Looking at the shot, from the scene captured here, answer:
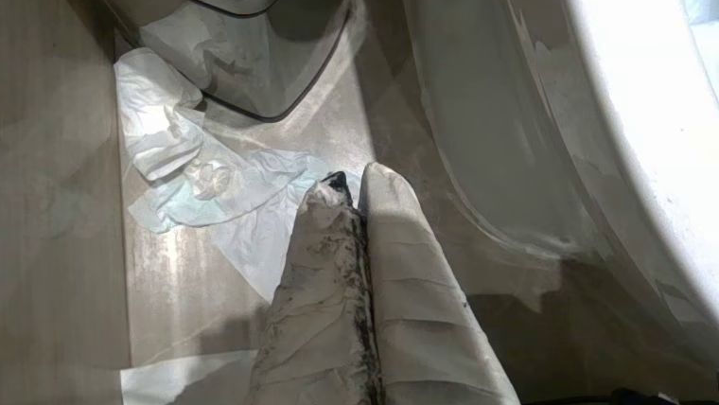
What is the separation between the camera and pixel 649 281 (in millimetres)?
274

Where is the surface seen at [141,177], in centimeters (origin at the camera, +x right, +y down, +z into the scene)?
(-23.1, -2.7, 63.6)

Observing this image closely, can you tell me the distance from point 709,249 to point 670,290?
25mm

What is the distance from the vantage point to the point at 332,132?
69.3cm

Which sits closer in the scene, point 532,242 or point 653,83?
point 653,83

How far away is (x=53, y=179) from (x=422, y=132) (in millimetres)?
392

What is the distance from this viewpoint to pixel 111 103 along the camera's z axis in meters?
0.636

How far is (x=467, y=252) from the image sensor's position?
681 mm

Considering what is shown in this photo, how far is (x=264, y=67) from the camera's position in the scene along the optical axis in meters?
0.524

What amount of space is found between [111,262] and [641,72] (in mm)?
507

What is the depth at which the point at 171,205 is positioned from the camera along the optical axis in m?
0.639

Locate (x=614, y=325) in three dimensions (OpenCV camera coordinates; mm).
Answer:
(267, 131, 676)

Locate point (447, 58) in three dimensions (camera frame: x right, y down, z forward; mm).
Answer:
(92, -152, 672)

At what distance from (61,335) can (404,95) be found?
17.20 inches

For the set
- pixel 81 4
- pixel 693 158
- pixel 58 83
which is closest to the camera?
pixel 693 158

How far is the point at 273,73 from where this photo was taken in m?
0.555

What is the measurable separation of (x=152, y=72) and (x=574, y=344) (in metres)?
0.528

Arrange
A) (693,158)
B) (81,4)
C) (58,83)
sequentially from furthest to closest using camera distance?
(81,4), (58,83), (693,158)

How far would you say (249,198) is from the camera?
2.126 feet

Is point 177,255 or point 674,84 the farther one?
point 177,255

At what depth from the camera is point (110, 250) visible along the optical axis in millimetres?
599

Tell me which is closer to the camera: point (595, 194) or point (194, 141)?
point (595, 194)

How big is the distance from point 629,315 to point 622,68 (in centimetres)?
49.0
